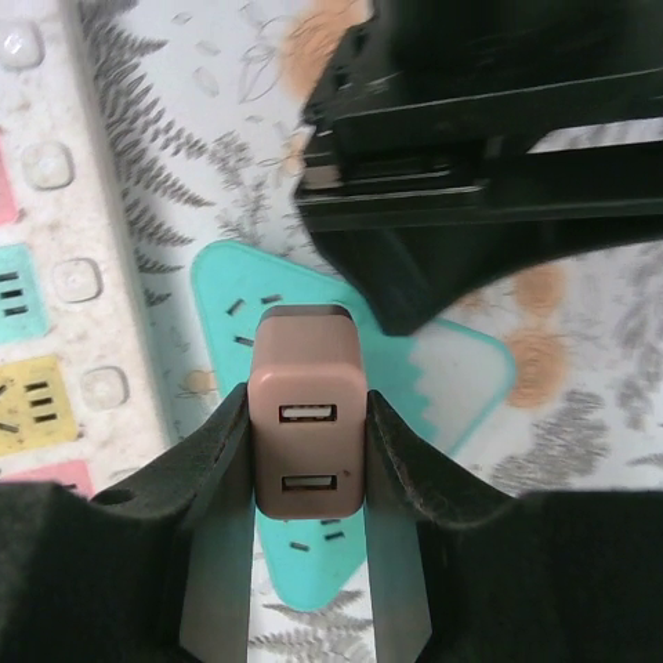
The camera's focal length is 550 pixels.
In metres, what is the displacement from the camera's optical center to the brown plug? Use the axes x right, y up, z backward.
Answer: (-0.003, -0.023, -0.120)
